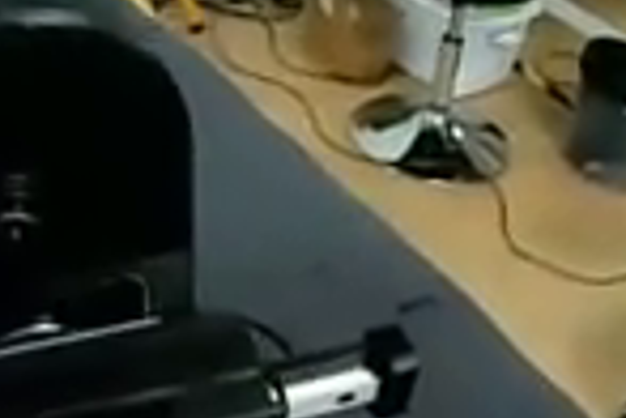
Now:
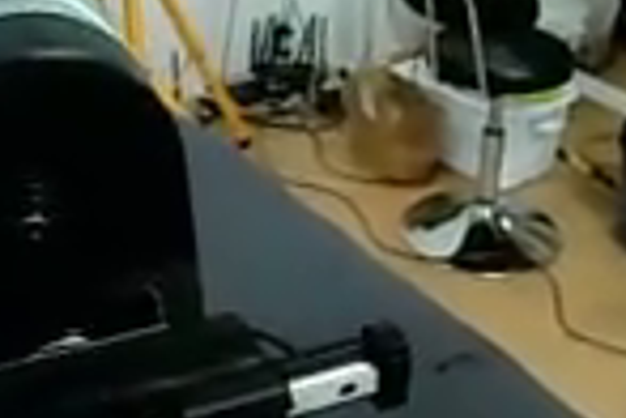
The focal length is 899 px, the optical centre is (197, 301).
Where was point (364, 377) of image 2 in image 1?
[363, 386]
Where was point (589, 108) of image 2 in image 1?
[551, 25]
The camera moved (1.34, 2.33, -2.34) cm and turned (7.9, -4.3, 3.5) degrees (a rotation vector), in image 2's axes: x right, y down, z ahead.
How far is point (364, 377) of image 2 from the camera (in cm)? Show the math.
Match in image 1: (363, 386)
Lens distortion: small
With the camera's turn undone = (363, 386) rotated by (-7.9, 4.3, -3.5) degrees = (448, 503)
Shift in y = 503 - 377 = 126 px
Pixels from centre = 503 - 301 = 202 px
Depth = (focal length · move down - pixels from centre · move ahead) / shift = (899 · 2.33 - 202 · (-2.34)) / 126 = (2094.67 - (-472.68)) / 126 = 2567.35 / 126 = 20.4 cm
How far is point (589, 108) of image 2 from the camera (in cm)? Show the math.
Match in image 1: (551, 25)
Lens distortion: too large to triangulate
Depth ≈ 252.6 cm
